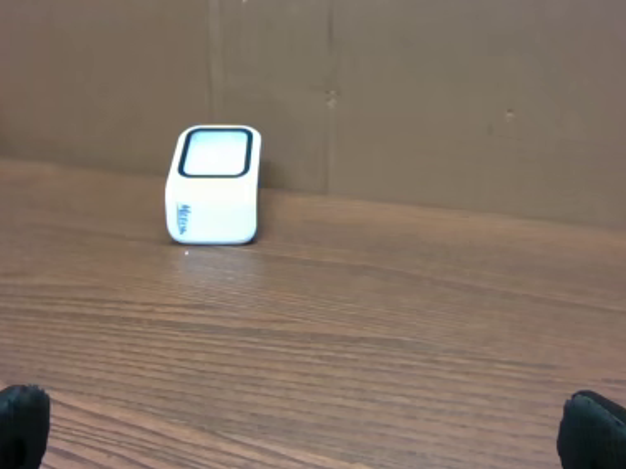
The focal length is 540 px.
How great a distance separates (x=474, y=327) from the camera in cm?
42.1

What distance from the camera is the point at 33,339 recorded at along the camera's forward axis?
40.1 centimetres

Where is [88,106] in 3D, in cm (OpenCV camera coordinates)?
(-30.1, -17.2, 70.7)

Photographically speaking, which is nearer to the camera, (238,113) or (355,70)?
(355,70)

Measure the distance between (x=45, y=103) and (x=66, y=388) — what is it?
512mm

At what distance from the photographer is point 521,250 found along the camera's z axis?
53.4cm

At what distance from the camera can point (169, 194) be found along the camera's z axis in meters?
0.516

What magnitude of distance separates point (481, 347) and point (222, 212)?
0.869 feet

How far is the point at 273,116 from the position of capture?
63.6 centimetres

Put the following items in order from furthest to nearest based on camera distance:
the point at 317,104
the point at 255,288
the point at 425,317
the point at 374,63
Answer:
1. the point at 317,104
2. the point at 374,63
3. the point at 255,288
4. the point at 425,317

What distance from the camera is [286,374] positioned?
0.371m

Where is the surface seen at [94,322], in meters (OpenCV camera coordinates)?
(-0.171, 0.069, 0.419)

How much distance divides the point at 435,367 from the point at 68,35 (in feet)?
1.981

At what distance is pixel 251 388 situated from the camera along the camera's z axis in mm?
358

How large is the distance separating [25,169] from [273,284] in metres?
0.463

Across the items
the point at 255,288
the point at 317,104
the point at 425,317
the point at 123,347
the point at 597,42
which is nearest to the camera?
the point at 123,347

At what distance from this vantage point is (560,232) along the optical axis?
573 millimetres

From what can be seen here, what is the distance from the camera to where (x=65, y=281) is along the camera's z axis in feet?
1.550

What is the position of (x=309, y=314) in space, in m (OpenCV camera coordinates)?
(-0.003, 0.064, 0.434)

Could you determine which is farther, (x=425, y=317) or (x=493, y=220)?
(x=493, y=220)

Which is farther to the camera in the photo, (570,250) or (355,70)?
(355,70)

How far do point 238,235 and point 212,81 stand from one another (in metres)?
0.221

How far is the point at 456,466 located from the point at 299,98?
43.5 centimetres
